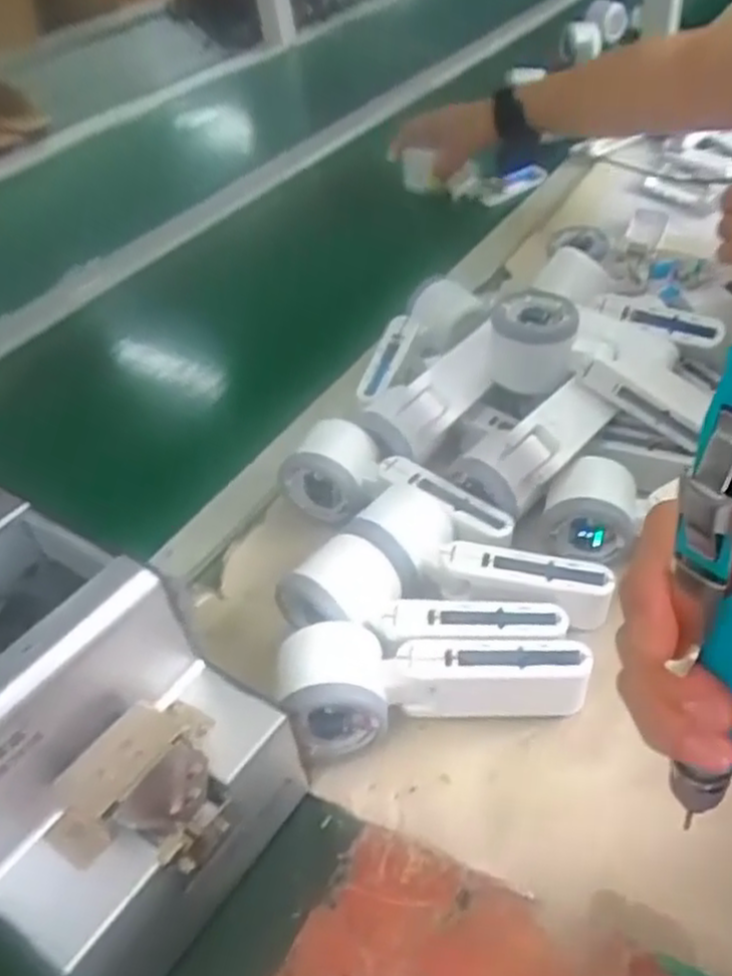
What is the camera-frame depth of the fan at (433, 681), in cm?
43.1
